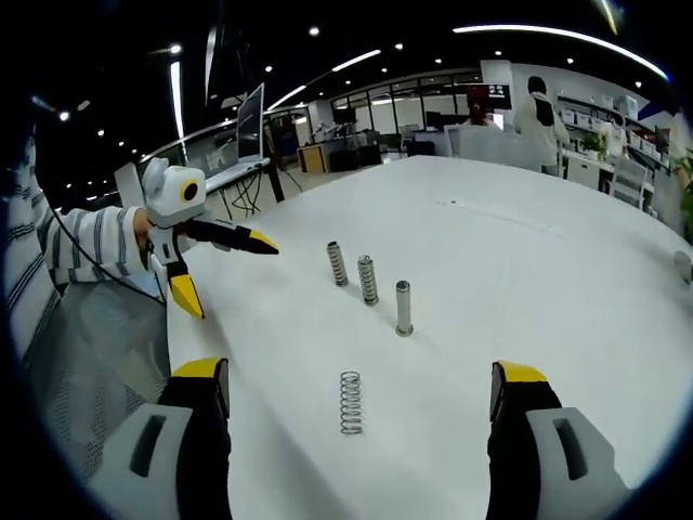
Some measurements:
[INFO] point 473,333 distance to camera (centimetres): 19.4
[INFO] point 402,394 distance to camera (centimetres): 15.9
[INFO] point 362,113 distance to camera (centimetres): 508.8
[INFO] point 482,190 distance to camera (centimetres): 52.1
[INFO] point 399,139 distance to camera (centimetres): 471.1
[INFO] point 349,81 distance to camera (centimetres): 460.2
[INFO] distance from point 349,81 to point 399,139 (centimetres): 220.2
